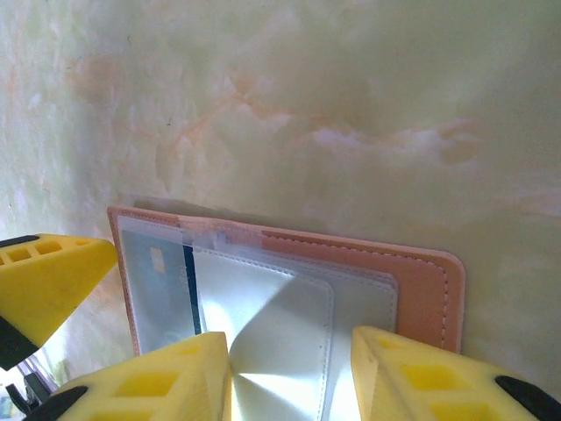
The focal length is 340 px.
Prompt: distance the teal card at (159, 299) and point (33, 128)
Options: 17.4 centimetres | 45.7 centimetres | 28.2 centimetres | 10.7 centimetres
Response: 17.4 centimetres

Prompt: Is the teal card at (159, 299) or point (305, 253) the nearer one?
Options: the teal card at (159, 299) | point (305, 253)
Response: point (305, 253)

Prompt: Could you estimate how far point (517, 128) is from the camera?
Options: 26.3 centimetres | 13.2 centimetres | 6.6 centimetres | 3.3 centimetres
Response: 6.6 centimetres

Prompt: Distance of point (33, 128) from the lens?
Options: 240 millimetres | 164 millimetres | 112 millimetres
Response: 240 millimetres

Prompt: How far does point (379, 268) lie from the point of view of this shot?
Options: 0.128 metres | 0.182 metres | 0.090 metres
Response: 0.090 metres

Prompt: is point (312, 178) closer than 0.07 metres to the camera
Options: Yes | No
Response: No

